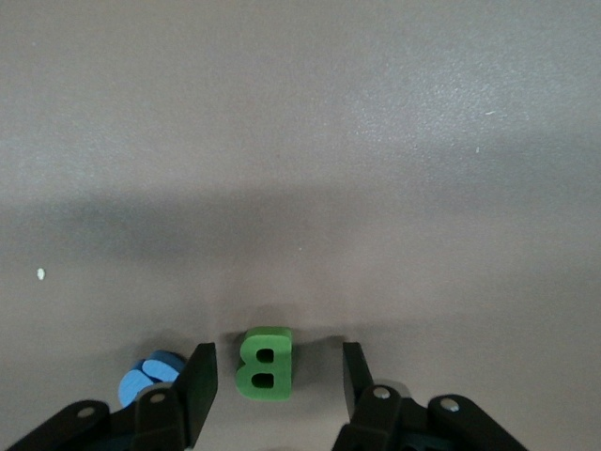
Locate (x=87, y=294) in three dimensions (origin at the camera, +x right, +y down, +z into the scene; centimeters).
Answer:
(-9.6, 3.0, 16.1)

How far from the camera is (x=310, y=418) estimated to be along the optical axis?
0.168 meters

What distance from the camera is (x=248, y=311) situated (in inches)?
6.32

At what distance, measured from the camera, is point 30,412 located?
0.559 ft

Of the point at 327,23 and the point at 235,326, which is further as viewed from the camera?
the point at 235,326

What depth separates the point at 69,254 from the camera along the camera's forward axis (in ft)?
0.518

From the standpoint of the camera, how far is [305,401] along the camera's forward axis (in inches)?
6.57

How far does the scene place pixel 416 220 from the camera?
15.3cm

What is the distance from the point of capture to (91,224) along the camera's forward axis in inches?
6.12

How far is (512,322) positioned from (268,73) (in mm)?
149

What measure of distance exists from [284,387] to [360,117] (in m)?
0.118

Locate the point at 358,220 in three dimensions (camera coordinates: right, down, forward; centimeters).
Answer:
(2.3, -0.3, 15.3)

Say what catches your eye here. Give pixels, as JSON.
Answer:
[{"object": "blue letter", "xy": [146, 380]}]

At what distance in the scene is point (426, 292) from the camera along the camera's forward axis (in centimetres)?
15.7

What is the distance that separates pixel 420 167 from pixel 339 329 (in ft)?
0.254

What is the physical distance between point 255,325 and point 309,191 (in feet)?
0.210
